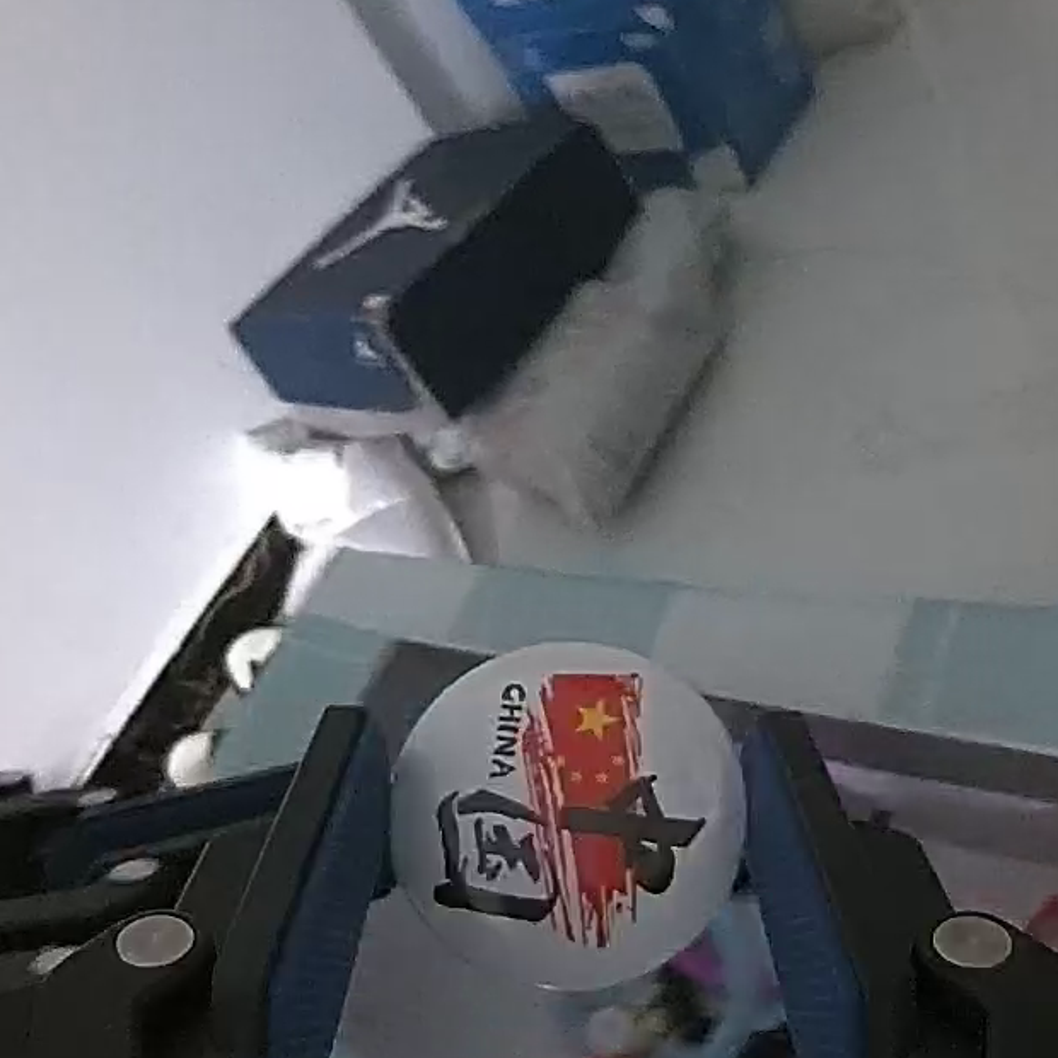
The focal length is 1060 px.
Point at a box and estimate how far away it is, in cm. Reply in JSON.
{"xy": [441, 279], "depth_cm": 88.6}
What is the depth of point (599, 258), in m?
1.013
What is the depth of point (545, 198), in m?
0.961
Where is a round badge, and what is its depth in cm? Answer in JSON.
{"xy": [563, 794], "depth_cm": 11.5}
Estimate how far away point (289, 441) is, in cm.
103.5
